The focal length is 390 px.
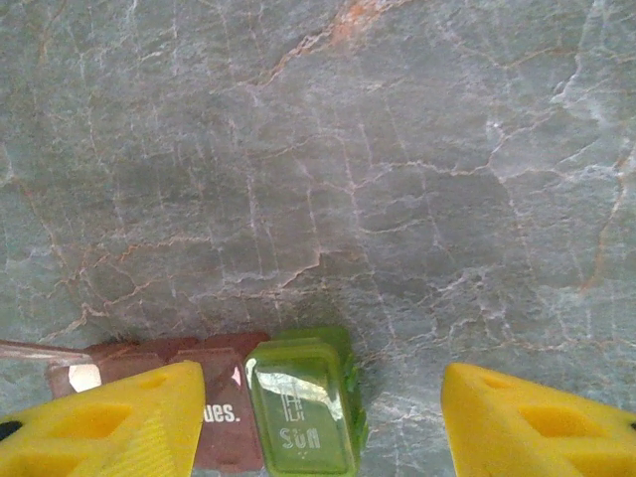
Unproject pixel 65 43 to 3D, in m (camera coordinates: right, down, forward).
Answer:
(-0.099, -0.074, 0.148)

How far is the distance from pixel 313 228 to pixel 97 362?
8.8 centimetres

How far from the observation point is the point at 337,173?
12.3 cm

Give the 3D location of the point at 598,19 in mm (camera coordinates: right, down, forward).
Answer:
(71, -55, 99)

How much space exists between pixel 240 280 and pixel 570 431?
0.102 m

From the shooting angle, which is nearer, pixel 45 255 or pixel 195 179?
pixel 195 179

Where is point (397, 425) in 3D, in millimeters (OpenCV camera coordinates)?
(25, 63, 127)

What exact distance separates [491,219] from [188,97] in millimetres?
108

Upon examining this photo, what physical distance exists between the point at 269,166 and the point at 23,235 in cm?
12.0

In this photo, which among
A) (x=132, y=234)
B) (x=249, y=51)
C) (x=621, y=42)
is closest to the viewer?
(x=621, y=42)

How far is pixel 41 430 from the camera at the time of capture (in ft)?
0.201

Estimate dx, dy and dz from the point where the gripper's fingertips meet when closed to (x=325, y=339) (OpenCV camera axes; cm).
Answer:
(0.1, -0.4, 2.4)

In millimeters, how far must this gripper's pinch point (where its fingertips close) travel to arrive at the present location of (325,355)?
15

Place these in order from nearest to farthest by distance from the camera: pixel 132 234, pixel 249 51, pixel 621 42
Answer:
pixel 621 42, pixel 249 51, pixel 132 234

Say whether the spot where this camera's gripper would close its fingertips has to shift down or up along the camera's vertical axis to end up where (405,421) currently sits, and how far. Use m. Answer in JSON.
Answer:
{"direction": "down", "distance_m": 0.026}

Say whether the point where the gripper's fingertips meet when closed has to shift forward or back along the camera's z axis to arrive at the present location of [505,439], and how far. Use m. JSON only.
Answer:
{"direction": "back", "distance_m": 0.029}

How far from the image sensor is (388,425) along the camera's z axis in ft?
0.421

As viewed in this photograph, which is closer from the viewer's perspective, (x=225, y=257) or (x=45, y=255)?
(x=225, y=257)

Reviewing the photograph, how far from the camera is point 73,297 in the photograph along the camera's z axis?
16.3 cm

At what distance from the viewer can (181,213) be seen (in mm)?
142

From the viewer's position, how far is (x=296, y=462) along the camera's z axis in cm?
11.4

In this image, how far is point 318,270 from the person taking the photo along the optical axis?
12.9 cm

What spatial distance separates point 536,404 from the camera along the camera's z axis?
70 millimetres

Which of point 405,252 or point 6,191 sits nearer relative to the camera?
point 405,252

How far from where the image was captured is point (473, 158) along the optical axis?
0.364ft

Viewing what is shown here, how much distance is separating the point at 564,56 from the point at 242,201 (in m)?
0.103

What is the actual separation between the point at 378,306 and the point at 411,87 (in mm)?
68
